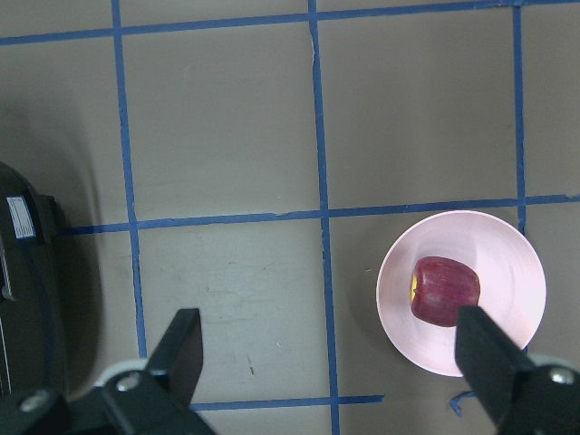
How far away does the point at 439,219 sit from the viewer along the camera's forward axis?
0.500 metres

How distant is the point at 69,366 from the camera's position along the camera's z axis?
543 millimetres

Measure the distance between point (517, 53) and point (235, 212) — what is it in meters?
0.392

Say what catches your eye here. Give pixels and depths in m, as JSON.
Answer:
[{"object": "plate", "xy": [507, 255], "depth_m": 0.512}, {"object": "apple", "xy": [444, 290], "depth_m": 0.448}]

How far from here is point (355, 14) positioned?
20.05 inches

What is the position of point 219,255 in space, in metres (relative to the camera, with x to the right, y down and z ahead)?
(-0.097, 0.049, 0.531)

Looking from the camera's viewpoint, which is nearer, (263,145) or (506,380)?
(506,380)

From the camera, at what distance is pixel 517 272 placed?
1.684 ft

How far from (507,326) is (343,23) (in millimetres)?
419

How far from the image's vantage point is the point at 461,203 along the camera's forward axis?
1.706ft

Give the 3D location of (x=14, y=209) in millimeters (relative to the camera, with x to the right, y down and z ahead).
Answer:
(-294, -6, 440)

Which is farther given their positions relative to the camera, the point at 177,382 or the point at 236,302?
the point at 236,302

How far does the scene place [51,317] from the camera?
0.469m

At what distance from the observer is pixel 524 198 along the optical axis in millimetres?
518

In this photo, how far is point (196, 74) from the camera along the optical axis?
51.8 centimetres

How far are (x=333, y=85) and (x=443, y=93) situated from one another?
0.436ft

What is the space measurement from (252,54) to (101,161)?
229 millimetres

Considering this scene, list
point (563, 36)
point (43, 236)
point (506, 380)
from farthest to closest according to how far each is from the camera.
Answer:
point (563, 36) → point (43, 236) → point (506, 380)
